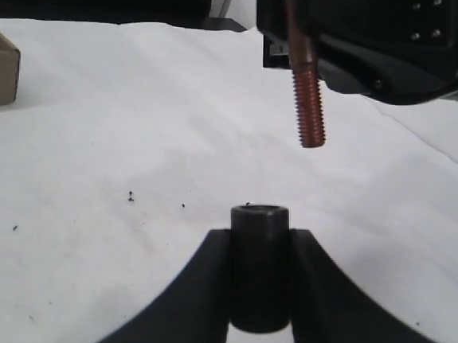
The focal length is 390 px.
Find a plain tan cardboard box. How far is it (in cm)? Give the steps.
Position in the image: (9, 53)
Endpoints: (10, 42), (10, 103)
Size in pixels = 103 - 42 = 61 px
Actual size ≈ 5.1 cm
Distance = focal length · actual size / size in pixels = 390 · 5.1 / 61 = 32.6 cm
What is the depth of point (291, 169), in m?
0.441
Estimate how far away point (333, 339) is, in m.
0.065
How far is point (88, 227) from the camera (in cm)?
27.3
